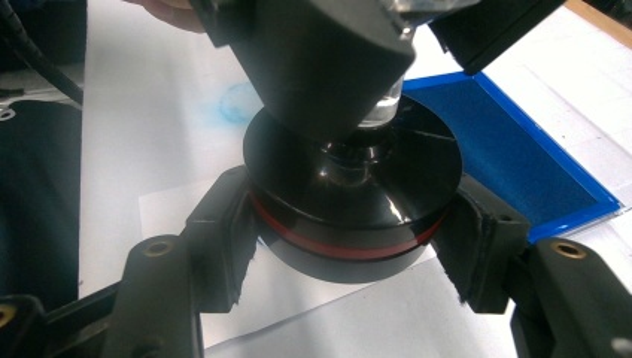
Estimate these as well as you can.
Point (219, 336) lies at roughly 136 millimeters from the camera.
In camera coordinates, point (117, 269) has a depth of 148 millimeters.
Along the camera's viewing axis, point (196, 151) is 193 millimeters out.
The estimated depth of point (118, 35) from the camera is 251 millimeters.
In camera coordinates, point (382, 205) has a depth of 71 millimeters.
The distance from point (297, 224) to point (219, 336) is 93 millimeters.
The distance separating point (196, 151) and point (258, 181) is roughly 133 millimeters.
